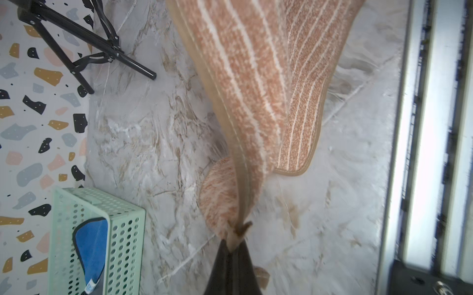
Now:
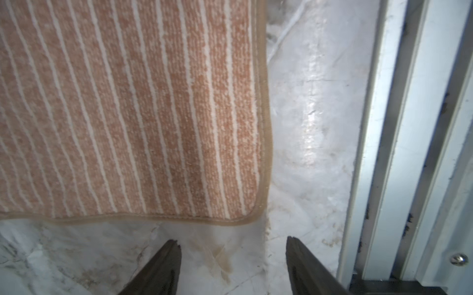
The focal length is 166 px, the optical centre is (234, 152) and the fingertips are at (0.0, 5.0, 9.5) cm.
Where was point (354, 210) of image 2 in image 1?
[392, 196]
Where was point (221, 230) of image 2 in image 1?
[298, 194]
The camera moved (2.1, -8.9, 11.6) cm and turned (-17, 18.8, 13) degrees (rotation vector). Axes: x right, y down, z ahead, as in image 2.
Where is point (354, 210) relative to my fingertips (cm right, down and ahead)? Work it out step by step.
Match in image 1: (392, 196)
Lens distortion: small
With the camera's turn undone = (392, 196) rotated by (17, -18.8, -13) degrees = (310, 118)
Disparity in y = 118 − 210 = -92 px
Pixels from centre = 118 − 152 = -34 px
Depth = (focal length × move down − pixels from centre × move ahead) / disparity = (166 × (-8.9) − (-34) × 11.6) / (-92) = (-1477.4 − (-394.4)) / (-92) = -1083 / (-92) = 11.8 cm
Right of the camera ≈ 8.6 cm
Down from the camera ≈ 3.9 cm
Offset = (right, down, depth) − fingertips = (8.6, 3.9, 11.8) − (0.0, 5.0, 9.5) = (8.6, -1.1, 2.3) cm
Between the fingers? no
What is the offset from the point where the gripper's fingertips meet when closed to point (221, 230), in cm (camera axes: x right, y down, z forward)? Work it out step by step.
Match in image 1: (298, 194)
Lens distortion: small
With the camera's turn undone = (298, 194) rotated by (17, -18.8, -13) degrees = (242, 135)
Disparity in y = 135 − 230 = -95 px
Pixels from centre = 135 − 152 = -17 px
Depth = (focal length × move down − pixels from centre × move ahead) / disparity = (166 × (-8.9) − (-17) × 11.6) / (-95) = (-1477.4 − (-197.2)) / (-95) = -1280.2 / (-95) = 13.5 cm
Right of the camera ≈ -1.0 cm
Down from the camera ≈ 6.0 cm
Offset = (right, down, depth) − fingertips = (-1.0, 6.0, 13.5) − (0.0, 5.0, 9.5) = (-1.0, 1.0, 4.0) cm
Between the fingers? no
